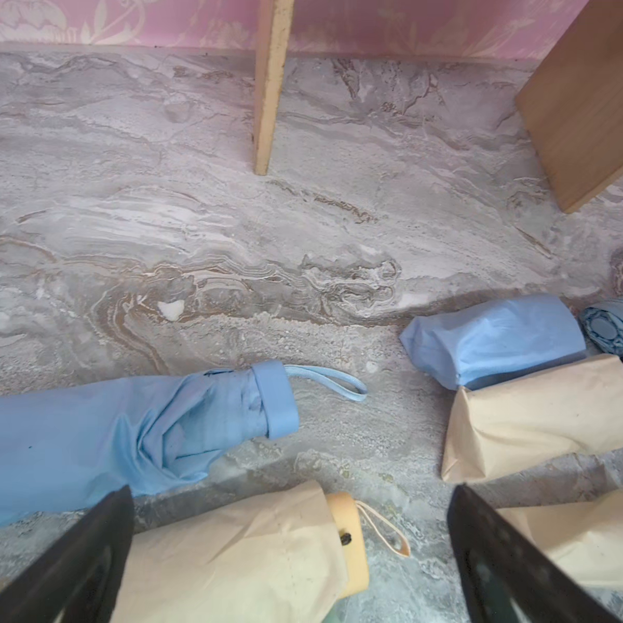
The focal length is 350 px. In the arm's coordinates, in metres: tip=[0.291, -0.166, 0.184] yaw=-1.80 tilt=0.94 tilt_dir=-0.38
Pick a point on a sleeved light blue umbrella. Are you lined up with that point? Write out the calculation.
Sleeved light blue umbrella: pixel (97, 442)
Spot straight below the gripper: (240, 496)
Offset right in the image ~ -0.086 m
Offset up in the image ~ 0.027 m
Image right, in the arm's axes = (cos(yaw), sin(yaw)) = (cos(-1.80), sin(-1.80)) = (-0.227, -0.974)
Image up, in the arm's axes = (-sin(yaw), cos(yaw)) = (0.974, -0.227)
Move = offset right * image right + offset up * image up = -0.086 * (-0.227, -0.974) + 0.027 * (0.974, -0.227) = (0.046, 0.078) m
New position = tip + move = (0.291, -0.166) + (0.046, 0.078) = (0.337, -0.088) m
Distance to move = sqrt(0.046**2 + 0.078**2) = 0.091 m
Lined up (within 0.02 m)? 0.091 >= 0.02, so no
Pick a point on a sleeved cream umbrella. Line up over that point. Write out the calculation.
Sleeved cream umbrella: pixel (238, 556)
Spot straight below the gripper: (240, 496)
Offset right in the image ~ -0.003 m
Offset up in the image ~ -0.027 m
Image right, in the arm's axes = (cos(yaw), sin(yaw)) = (cos(-1.80), sin(-1.80)) = (-0.227, -0.974)
Image up, in the arm's axes = (-sin(yaw), cos(yaw)) = (0.974, -0.227)
Move = offset right * image right + offset up * image up = -0.003 * (-0.227, -0.974) + (-0.027) * (0.974, -0.227) = (-0.026, 0.009) m
New position = tip + move = (0.291, -0.166) + (-0.026, 0.009) = (0.265, -0.157) m
Distance to move = sqrt((-0.026)**2 + 0.009**2) = 0.028 m
Lined up before the move (within 0.02 m)? 0.028 >= 0.02, so no
